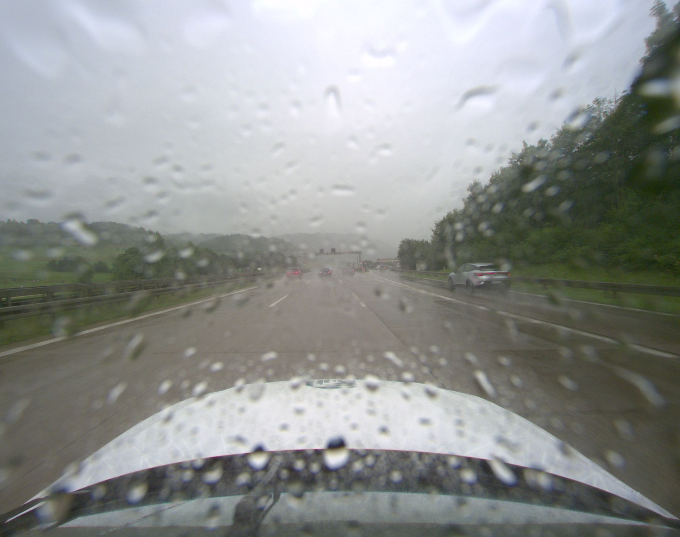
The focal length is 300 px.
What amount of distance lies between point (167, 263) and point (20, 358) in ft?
264

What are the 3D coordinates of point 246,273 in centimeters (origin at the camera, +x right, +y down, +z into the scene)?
(-1016, 50, 3208)

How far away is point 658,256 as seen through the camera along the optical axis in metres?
14.6

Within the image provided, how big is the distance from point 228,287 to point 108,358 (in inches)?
690

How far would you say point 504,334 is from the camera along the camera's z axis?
6.84 meters

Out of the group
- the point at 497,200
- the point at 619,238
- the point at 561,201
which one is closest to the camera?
the point at 619,238

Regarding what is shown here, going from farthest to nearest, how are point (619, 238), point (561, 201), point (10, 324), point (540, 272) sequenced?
point (561, 201), point (540, 272), point (619, 238), point (10, 324)

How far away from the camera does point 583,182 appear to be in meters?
29.8

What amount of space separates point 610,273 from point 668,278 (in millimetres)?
3130

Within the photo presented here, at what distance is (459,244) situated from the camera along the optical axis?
45647 mm

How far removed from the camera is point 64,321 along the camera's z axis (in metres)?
8.23

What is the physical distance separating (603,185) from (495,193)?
36.4 feet

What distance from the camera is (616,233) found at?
17580 millimetres

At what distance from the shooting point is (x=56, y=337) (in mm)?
7300

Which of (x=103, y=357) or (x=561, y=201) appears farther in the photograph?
(x=561, y=201)

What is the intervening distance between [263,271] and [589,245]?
2972cm

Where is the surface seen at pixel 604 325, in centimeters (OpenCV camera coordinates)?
(634, 134, 760)

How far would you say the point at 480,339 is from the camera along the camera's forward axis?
6.41m

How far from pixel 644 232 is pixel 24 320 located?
83.8ft

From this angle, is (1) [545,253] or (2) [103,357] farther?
(1) [545,253]

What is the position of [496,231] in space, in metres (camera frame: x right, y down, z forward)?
(18.72, -4.36, 37.28)

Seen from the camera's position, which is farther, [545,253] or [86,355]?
[545,253]

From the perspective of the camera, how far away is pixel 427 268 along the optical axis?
189 ft
